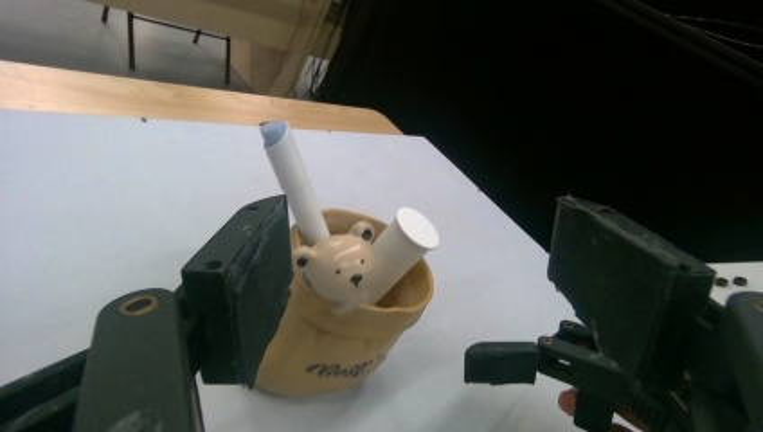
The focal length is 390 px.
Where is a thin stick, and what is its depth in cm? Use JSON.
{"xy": [294, 180], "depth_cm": 16.6}
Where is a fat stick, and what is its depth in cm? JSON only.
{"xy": [405, 238], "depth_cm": 18.9}
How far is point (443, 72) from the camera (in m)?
1.293
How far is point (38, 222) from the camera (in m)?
0.208
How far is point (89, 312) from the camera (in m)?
0.187
